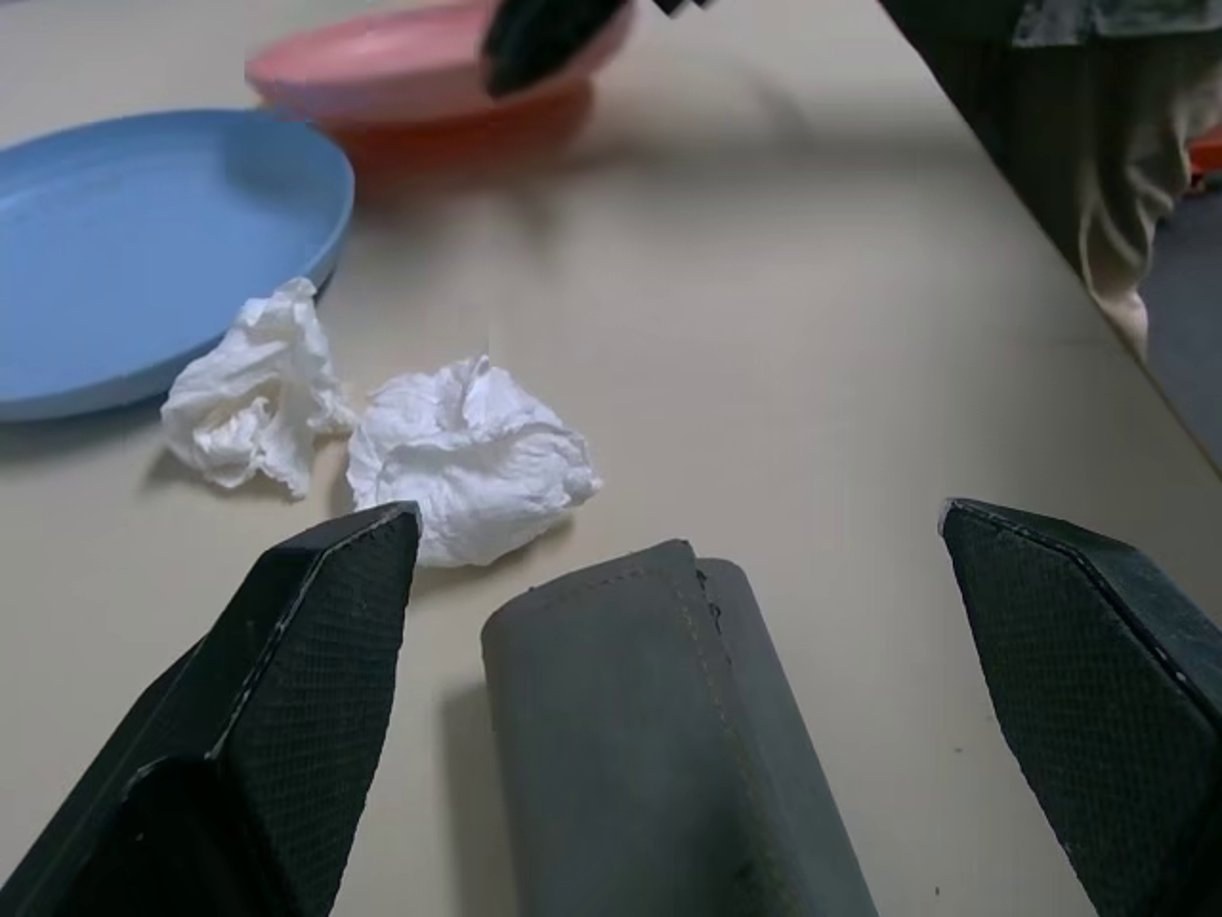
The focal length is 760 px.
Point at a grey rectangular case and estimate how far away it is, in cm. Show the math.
Location: (659, 746)
Edge pixels: (500, 767), (805, 724)
Span in the image = √((805 − 500)² + (767 − 724)²) = 308 px
Physical span ≈ 5.8 cm
Depth = focal length × physical span / span in the image = 760 × 5.8 / 308 = 14.3 cm
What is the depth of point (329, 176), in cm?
31.0
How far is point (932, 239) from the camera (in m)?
0.276
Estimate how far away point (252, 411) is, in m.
0.227
